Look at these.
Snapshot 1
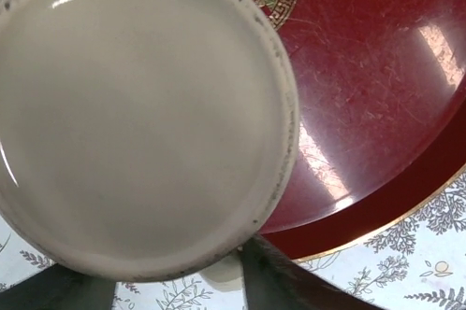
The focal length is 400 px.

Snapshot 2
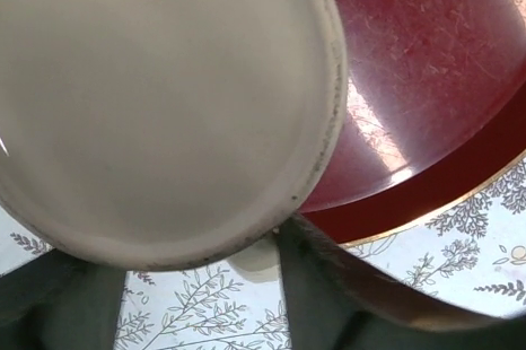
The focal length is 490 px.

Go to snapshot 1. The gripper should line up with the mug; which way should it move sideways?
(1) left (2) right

(1)

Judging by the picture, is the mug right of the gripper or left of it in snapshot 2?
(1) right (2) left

(2)

